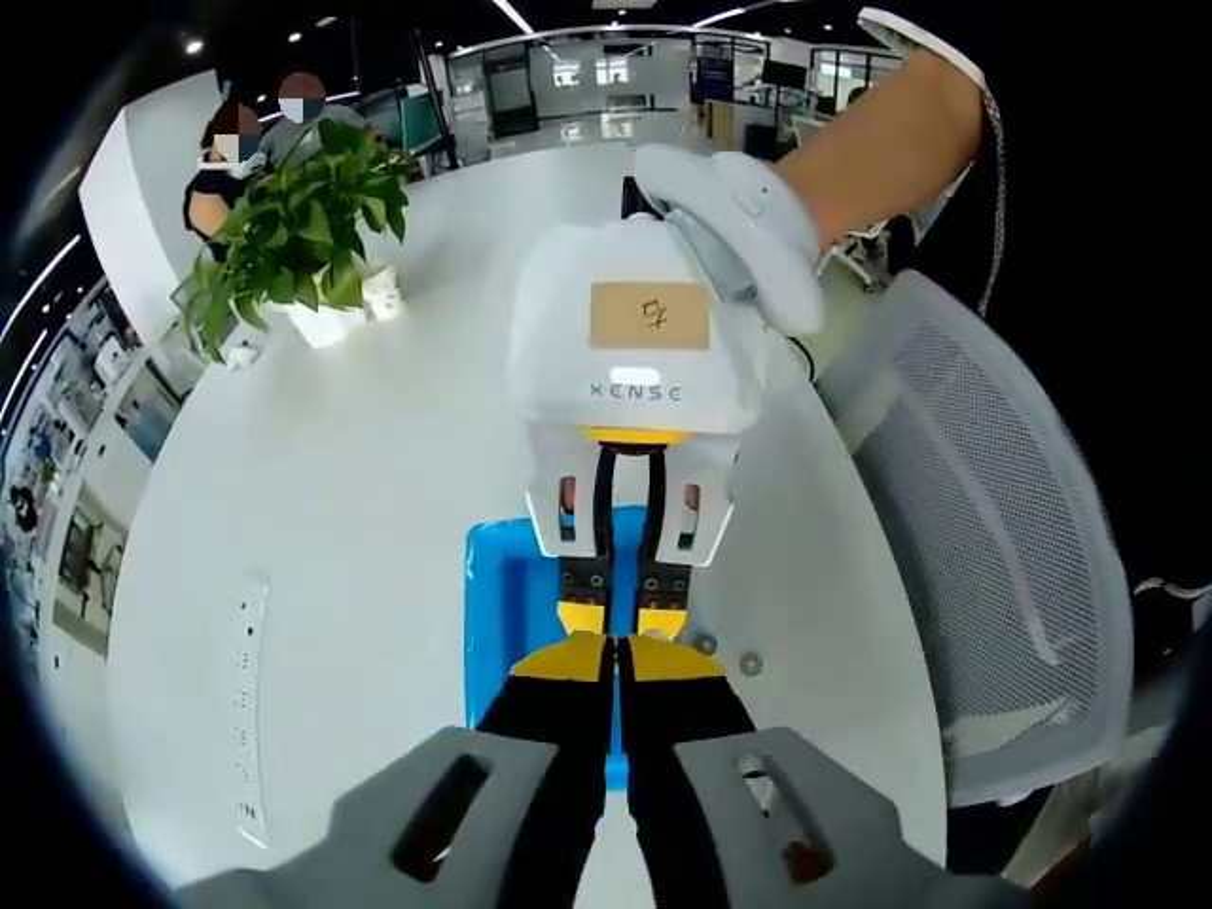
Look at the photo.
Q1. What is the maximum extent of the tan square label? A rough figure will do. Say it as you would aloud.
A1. Twenty-four millimetres.

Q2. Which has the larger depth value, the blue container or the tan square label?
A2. The blue container.

